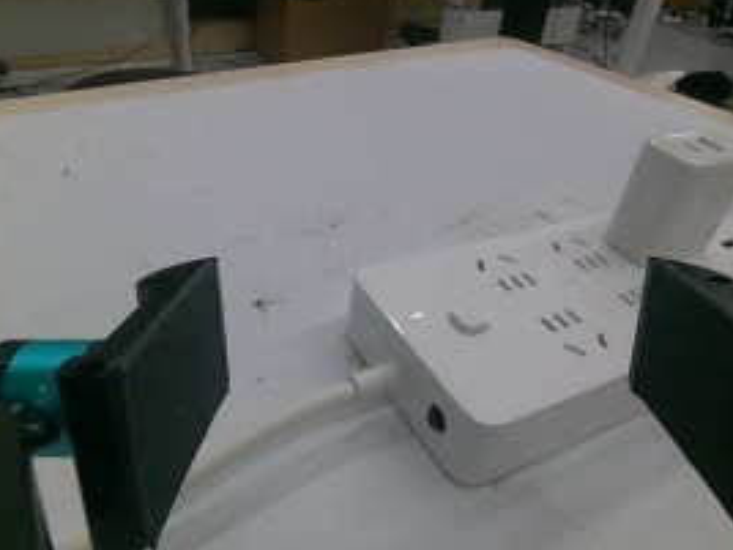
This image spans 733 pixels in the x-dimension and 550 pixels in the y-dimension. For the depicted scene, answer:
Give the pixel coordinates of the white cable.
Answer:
(263, 436)

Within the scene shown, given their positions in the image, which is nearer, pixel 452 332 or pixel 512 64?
pixel 452 332

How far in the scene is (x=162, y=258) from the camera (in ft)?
0.89

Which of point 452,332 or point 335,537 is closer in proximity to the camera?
point 335,537

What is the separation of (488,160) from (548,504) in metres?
0.27

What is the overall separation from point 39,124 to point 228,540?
31.4 cm

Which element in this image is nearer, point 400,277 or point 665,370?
point 665,370

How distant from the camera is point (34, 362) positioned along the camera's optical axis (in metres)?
0.08

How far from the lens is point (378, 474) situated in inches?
7.41

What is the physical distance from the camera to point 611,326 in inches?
8.51

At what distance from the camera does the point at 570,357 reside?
0.20 meters

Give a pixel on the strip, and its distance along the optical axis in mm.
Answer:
[564,332], 210 mm

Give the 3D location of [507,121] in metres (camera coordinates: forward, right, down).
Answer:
(0.470, 0.111, -0.121)

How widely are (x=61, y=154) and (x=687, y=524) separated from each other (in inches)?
13.83

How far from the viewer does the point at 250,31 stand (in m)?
2.66

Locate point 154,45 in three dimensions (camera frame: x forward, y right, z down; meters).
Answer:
(2.230, -0.785, -0.851)

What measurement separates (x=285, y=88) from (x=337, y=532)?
0.38 metres

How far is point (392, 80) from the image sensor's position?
20.42 inches

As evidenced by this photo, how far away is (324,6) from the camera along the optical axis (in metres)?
2.51
